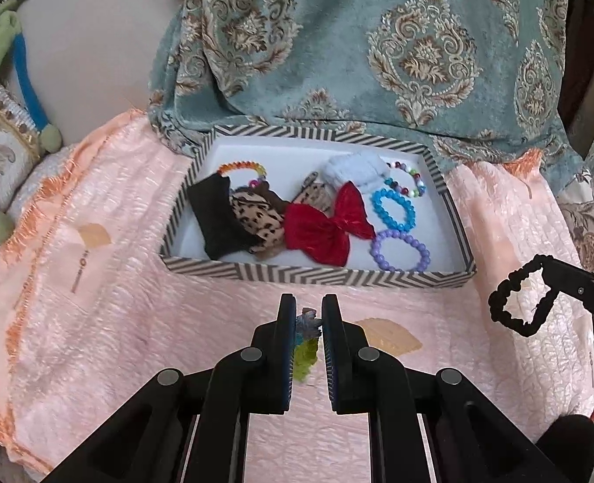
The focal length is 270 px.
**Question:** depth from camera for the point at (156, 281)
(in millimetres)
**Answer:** The camera is 248 millimetres from the point at (156, 281).

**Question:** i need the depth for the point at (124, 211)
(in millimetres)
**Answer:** Approximately 313 millimetres.

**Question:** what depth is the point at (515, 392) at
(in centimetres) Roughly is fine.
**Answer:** Maybe 18 centimetres.

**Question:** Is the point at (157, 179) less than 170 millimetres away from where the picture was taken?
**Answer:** nope

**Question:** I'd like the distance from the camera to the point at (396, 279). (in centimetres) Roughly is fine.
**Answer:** The camera is 25 centimetres from the point at (396, 279).

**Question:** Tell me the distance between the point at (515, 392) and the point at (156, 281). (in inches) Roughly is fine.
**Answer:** approx 16 inches

